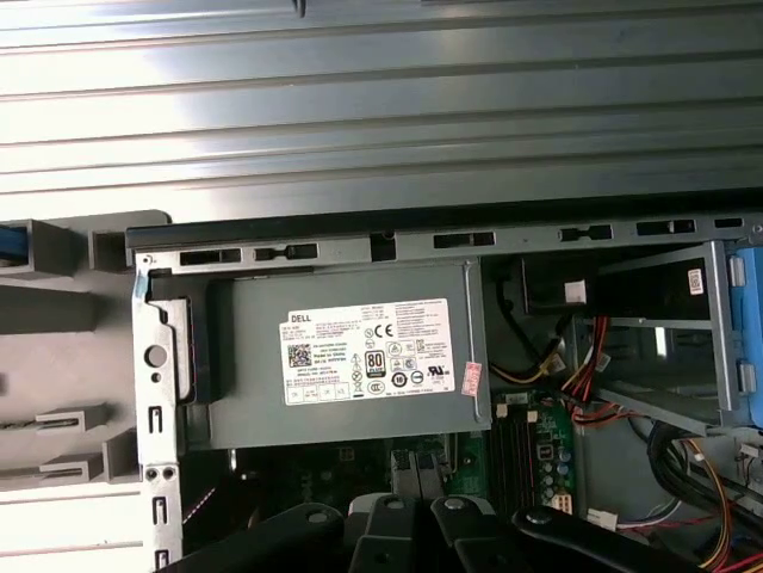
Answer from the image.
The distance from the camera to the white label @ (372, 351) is 8.4 inches.
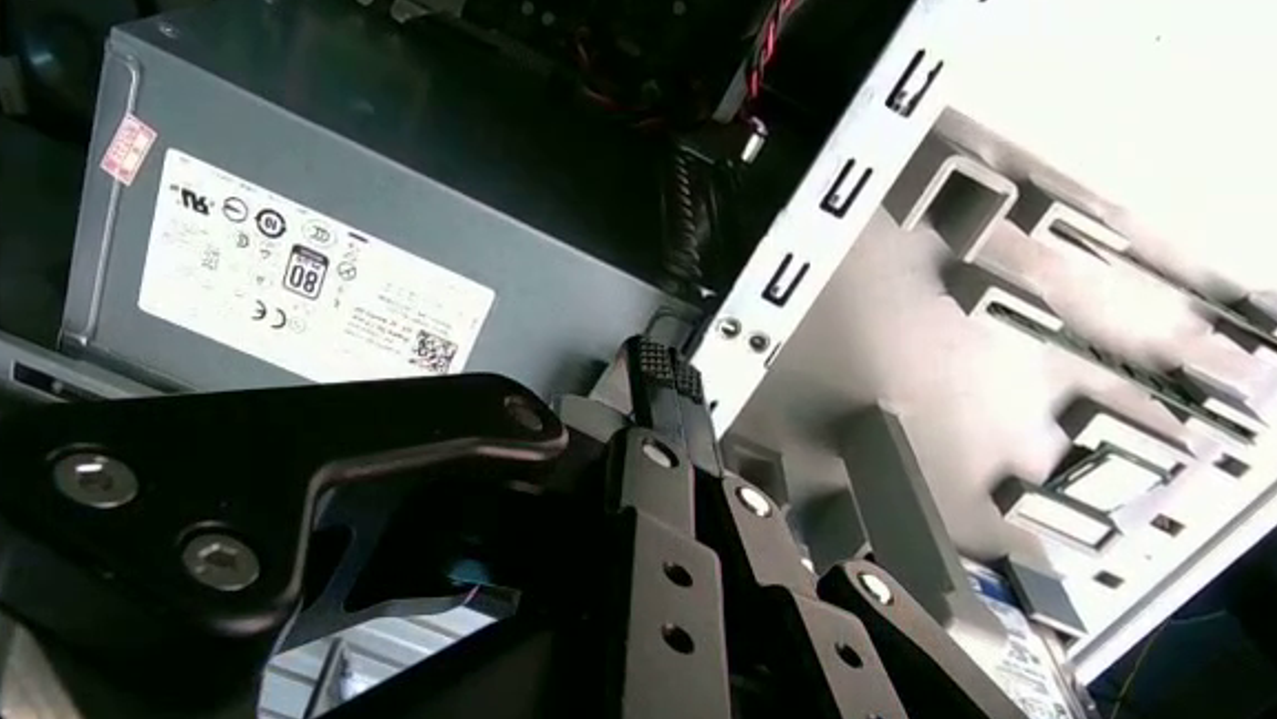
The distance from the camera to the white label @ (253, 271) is 8.0 inches.
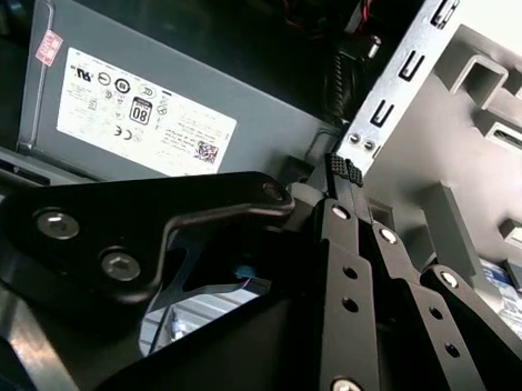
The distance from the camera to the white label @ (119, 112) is 7.9 inches.
